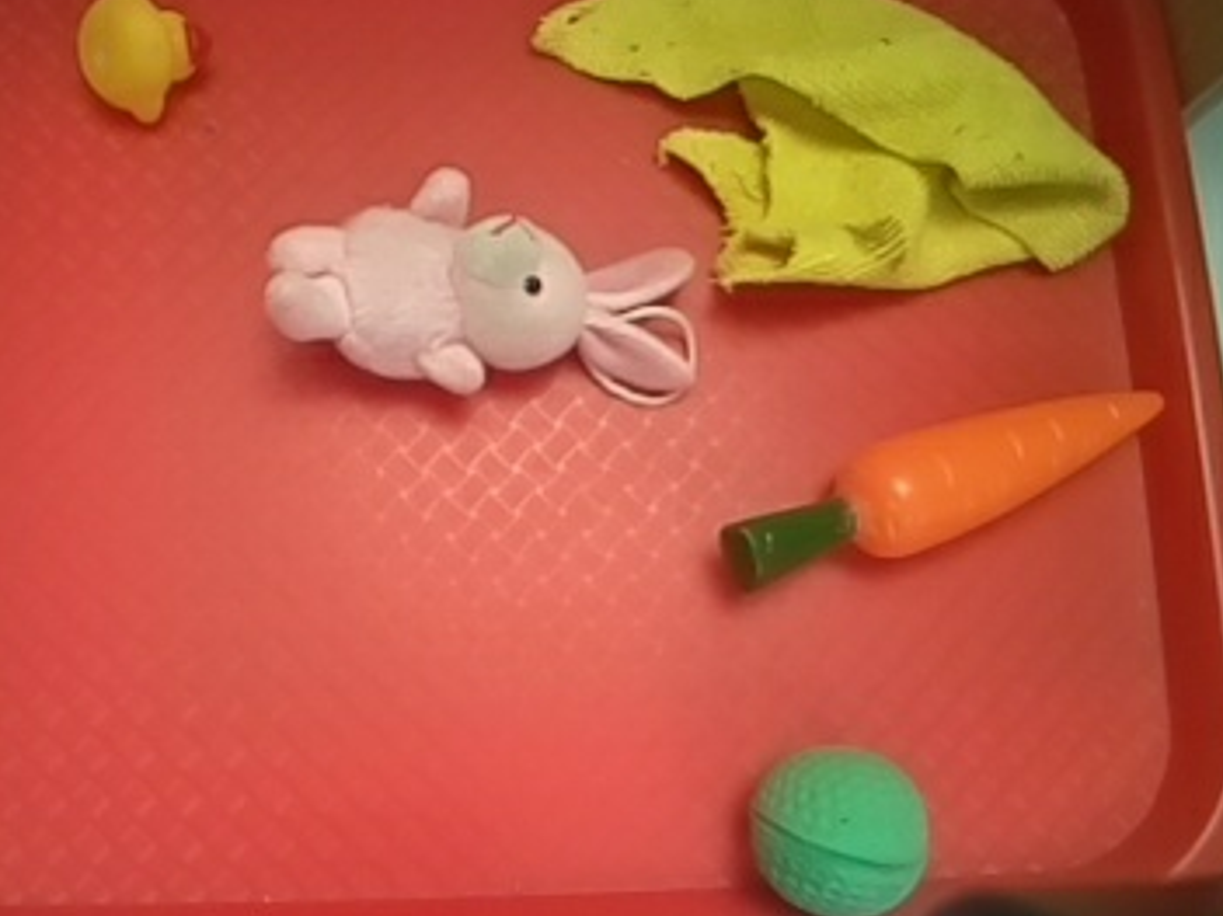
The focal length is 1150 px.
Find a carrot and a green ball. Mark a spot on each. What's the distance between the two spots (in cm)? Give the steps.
Carrot: at (945, 485), depth ~ 28.8 cm
Green ball: at (837, 830), depth ~ 26.6 cm
Offset across the image ~ 9.0 cm
Depth offset = 28.8 - 26.6 = 2.2 cm
Straight-line distance = sqrt(offset across the image**2 + depth offset**2) = sqrt(9.0**2 + 2.2**2) = 9.3 cm
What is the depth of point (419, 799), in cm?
29.9
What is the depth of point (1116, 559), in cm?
31.0
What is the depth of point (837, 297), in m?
0.317
